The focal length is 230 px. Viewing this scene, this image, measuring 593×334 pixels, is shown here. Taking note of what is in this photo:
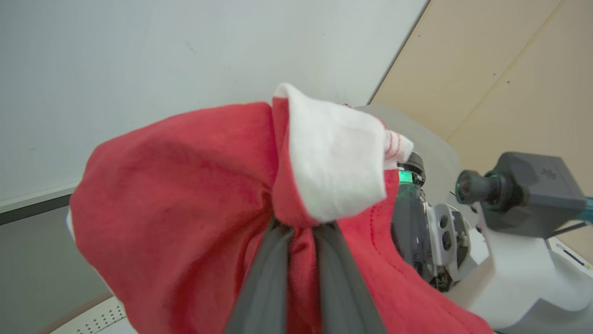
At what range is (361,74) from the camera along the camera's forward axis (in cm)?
132.9

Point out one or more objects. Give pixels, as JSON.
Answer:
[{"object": "red garment", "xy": [185, 185]}, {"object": "basket", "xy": [99, 319]}]

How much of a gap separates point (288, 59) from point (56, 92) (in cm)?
67.1

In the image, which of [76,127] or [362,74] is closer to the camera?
[76,127]

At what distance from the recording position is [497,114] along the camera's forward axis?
1.138 metres

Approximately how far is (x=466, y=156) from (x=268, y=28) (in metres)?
1.286

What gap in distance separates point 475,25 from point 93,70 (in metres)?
1.623

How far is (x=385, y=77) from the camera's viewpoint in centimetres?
154.5

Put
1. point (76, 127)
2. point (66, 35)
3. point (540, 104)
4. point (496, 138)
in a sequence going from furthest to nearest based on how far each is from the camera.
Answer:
1. point (496, 138)
2. point (540, 104)
3. point (76, 127)
4. point (66, 35)

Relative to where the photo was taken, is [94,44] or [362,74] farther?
[362,74]

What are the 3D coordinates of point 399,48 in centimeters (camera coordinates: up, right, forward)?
(84.3, 67.7, 146.4)

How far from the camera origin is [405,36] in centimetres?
143.1

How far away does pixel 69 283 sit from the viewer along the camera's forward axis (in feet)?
1.622

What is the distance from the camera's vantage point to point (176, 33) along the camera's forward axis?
0.529 meters

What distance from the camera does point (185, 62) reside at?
58.9 centimetres

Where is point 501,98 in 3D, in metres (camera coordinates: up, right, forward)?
(0.393, 1.029, 1.095)

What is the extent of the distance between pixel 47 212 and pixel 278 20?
849mm

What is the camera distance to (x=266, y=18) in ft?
2.211
